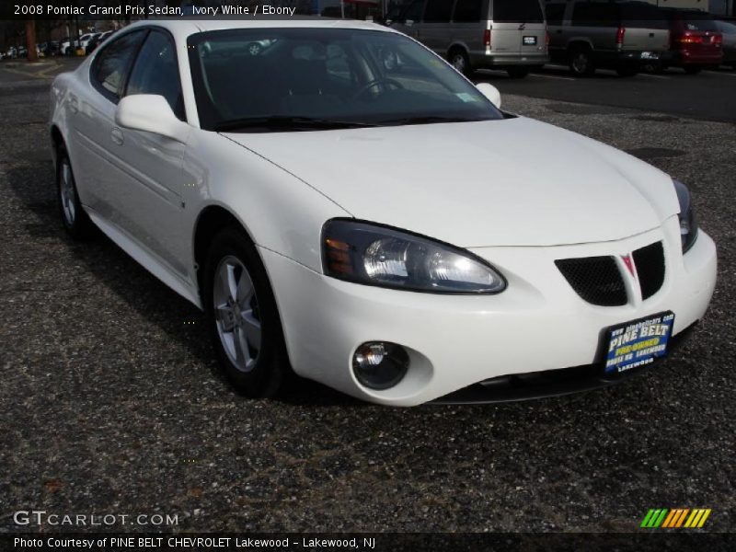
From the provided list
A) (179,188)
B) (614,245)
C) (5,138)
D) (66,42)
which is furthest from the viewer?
(66,42)

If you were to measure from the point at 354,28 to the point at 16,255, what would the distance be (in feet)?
8.89

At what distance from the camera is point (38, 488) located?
290 centimetres

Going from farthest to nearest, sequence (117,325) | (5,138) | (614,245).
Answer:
(5,138) → (117,325) → (614,245)

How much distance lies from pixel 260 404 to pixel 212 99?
1364 mm

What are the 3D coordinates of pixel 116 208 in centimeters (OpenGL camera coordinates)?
(-134, 36, -470)

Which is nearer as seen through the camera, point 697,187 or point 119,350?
point 119,350

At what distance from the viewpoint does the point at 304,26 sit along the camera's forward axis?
447cm

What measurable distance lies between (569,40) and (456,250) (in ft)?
63.7

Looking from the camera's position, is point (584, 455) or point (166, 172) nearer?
point (584, 455)

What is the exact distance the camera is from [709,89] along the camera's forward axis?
17.1 meters

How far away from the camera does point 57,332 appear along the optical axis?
4312 mm

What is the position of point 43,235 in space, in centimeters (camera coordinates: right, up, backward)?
(-227, 28, -617)

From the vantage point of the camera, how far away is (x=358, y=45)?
449 centimetres

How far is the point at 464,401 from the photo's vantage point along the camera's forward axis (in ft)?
9.52

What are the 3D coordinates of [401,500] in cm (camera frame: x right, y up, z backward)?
(11, -71, -281)

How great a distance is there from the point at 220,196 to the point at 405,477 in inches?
49.4

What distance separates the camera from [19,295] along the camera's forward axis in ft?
16.0

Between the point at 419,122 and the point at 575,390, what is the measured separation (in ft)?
5.14

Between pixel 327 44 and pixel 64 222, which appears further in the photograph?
pixel 64 222

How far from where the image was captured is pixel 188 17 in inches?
183

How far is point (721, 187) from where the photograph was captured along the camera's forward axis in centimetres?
763

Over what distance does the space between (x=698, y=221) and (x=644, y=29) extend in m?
15.0
